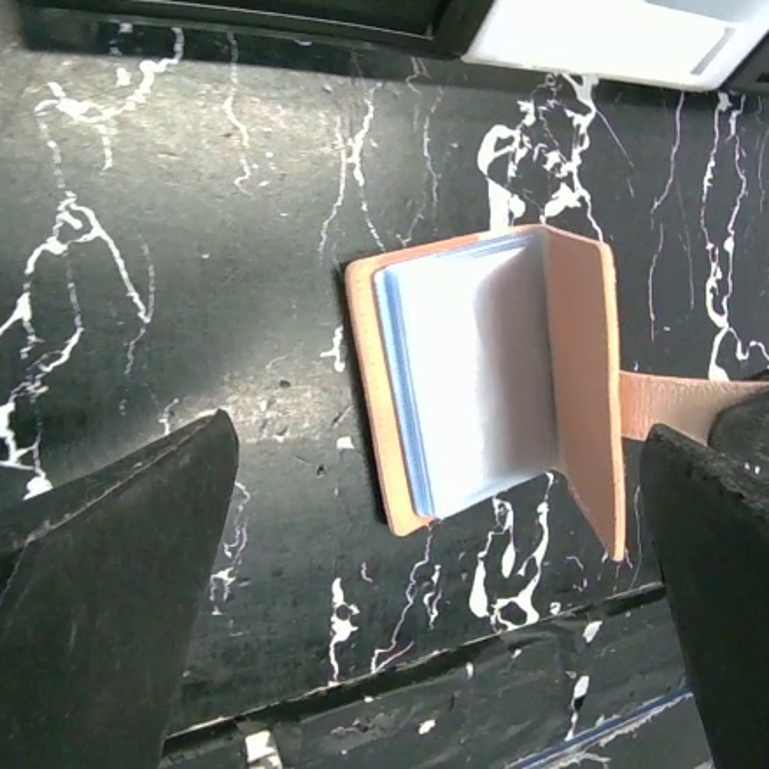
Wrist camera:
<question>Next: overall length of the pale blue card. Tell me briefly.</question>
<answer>Somewhere around 3.8 inches.</answer>
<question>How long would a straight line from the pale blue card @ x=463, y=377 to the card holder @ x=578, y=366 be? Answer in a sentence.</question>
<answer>My estimate is 1.7 inches.</answer>
